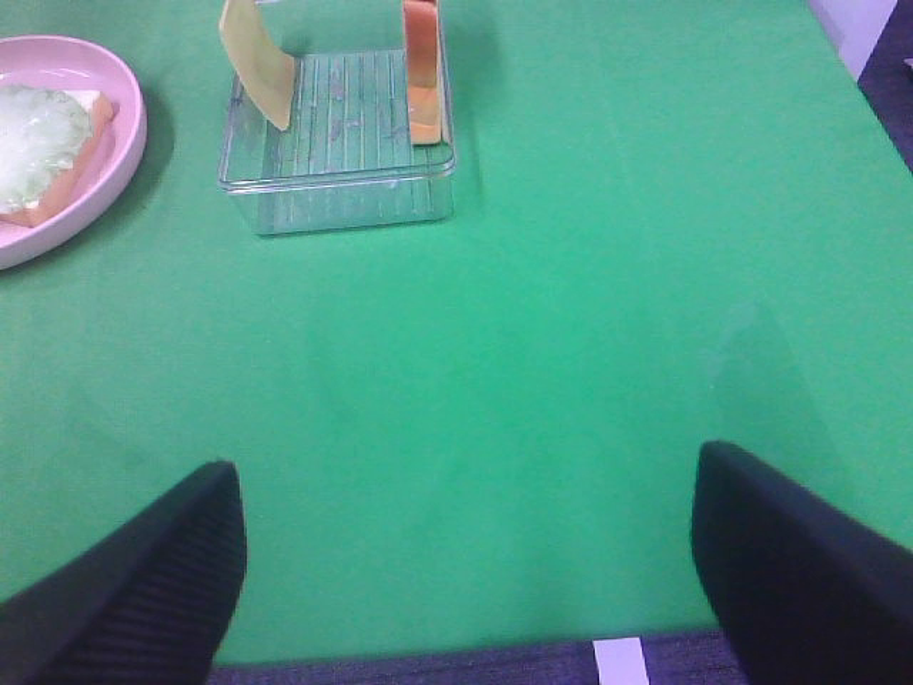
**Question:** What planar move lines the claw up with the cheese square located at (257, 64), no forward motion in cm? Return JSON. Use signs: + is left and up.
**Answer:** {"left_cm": 12.3, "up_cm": 5.8}

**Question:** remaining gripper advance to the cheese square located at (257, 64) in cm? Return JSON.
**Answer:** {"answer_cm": 40.1}

